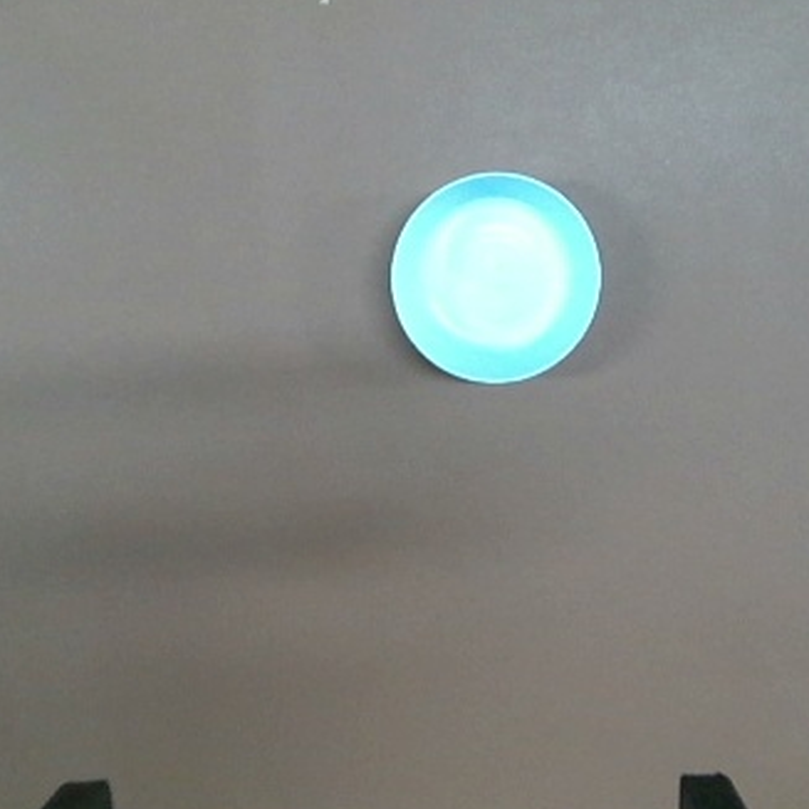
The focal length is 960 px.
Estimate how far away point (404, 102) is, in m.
0.570
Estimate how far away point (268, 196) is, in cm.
58.6
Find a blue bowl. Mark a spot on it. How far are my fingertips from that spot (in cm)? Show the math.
Where the fingertips would meet: at (398, 792), depth ≈ 16.4 cm
Blue bowl: at (496, 278), depth ≈ 59.0 cm
Ahead = object depth - fingertip depth = 59.0 - 16.4 = 42.6 cm
Right of the fingertips ≈ 3.2 cm
Down from the fingertips ≈ -16.2 cm
Total distance = √(ahead² + right² + down²) = √(42.6² + 3.2² + (-16.2)²) = 45.7 cm
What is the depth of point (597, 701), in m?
0.655
